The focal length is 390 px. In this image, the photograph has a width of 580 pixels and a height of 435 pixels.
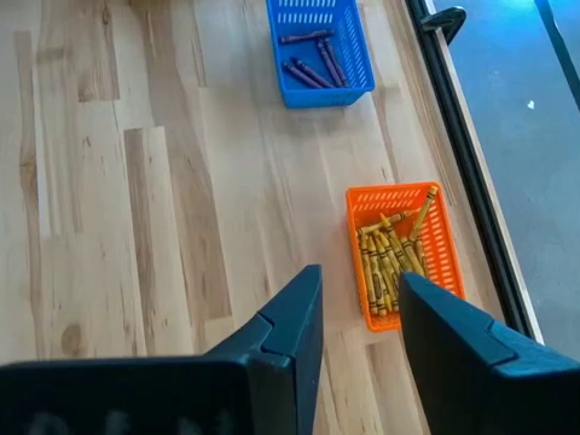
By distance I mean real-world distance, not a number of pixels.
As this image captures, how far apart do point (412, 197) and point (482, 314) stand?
38.6cm

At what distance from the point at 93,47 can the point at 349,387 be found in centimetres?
49.4

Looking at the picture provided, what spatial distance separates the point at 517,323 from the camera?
0.440 metres

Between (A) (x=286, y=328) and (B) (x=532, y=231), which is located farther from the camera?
(B) (x=532, y=231)

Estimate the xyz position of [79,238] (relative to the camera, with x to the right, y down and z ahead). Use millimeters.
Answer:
(-218, 22, 431)

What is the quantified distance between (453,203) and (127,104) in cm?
41.8

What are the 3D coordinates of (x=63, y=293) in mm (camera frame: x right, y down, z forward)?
(-225, 76, 415)

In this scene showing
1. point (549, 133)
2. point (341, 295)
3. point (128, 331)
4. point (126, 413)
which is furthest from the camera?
point (549, 133)

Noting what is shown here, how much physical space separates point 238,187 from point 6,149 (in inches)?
9.64

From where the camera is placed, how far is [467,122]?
1.730 feet

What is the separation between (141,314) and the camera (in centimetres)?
41.7

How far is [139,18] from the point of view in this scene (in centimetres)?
51.1

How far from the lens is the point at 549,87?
169.9 centimetres

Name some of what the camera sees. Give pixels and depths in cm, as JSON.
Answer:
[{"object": "orange basket", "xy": [405, 251], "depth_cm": 45.0}, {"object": "dark purple-blue crayons", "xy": [302, 76], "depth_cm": 51.3}]

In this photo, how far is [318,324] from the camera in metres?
0.086

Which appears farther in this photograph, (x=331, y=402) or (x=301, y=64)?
(x=301, y=64)

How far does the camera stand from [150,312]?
0.419m

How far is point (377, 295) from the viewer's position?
43.7cm
